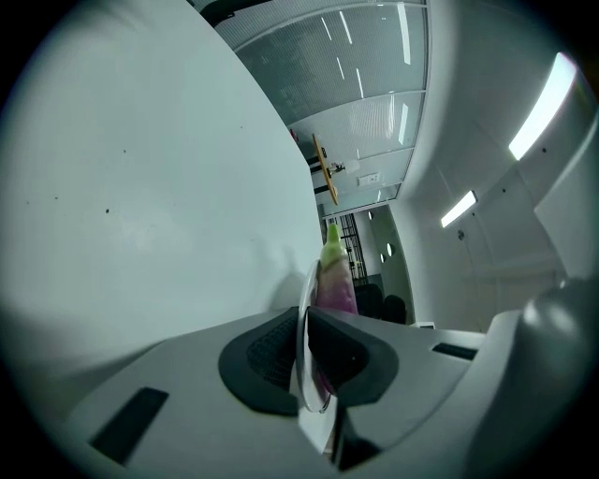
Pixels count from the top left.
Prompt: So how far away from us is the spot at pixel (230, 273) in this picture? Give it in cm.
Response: 7.8 cm.

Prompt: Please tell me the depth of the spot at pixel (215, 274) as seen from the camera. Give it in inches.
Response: 2.7 in.

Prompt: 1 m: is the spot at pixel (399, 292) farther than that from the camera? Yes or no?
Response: Yes.

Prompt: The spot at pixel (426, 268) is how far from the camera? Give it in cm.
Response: 292.1 cm.

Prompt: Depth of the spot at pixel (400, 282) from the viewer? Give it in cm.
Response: 345.3 cm.

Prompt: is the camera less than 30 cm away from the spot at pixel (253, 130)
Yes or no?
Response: Yes.

